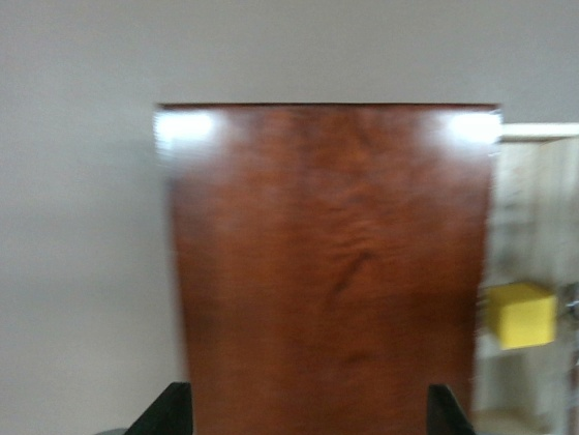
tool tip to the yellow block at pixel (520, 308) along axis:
21.1 centimetres
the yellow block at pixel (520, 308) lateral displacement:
right 18.5 centimetres
